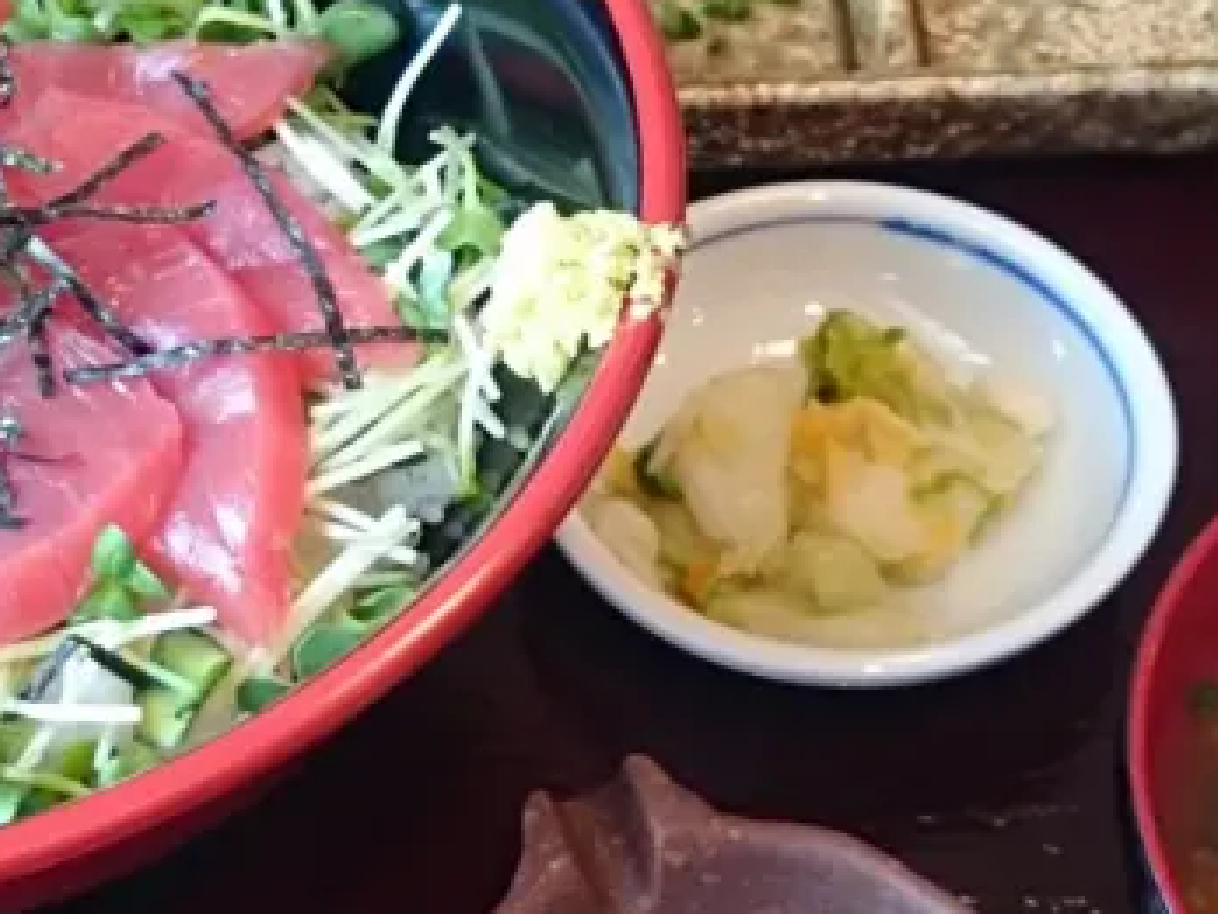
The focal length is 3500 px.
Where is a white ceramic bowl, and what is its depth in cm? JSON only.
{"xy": [967, 330], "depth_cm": 53.2}
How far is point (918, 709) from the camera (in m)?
0.481
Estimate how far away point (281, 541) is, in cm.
43.4
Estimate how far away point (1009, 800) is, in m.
0.473
